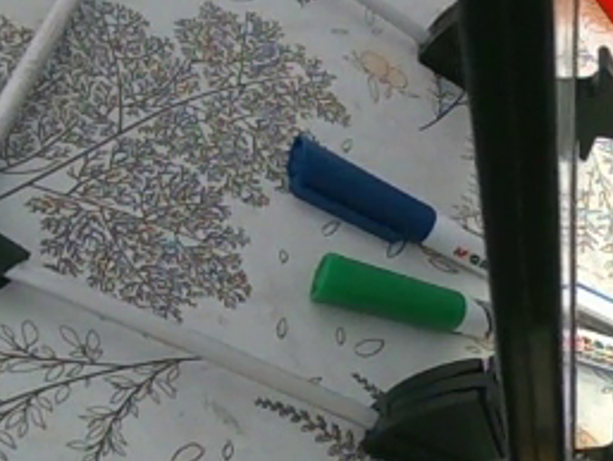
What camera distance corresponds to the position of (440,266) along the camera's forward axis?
0.29m

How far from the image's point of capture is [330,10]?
33.3 centimetres

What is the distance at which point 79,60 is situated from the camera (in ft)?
0.89

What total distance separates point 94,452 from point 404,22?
0.19 m

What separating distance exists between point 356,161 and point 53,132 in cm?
8.2

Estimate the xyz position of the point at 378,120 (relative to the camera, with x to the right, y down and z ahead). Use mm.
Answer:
(22, -32, 313)

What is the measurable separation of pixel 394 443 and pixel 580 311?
8.9 cm

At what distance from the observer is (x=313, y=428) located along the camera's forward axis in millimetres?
236

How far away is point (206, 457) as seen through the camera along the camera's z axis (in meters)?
0.22

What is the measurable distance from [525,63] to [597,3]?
39.9cm

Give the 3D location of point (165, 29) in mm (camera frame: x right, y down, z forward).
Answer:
(-34, -51, 291)

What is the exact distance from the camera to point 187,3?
0.30 m

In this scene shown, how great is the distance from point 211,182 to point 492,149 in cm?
19.9

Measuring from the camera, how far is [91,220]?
0.797 feet

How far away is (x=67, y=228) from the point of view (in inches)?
9.40

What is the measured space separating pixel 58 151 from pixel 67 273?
3.2 centimetres

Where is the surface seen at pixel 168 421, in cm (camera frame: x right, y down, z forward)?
(-2.7, 4.0, 22.1)

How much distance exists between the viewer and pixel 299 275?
0.860ft
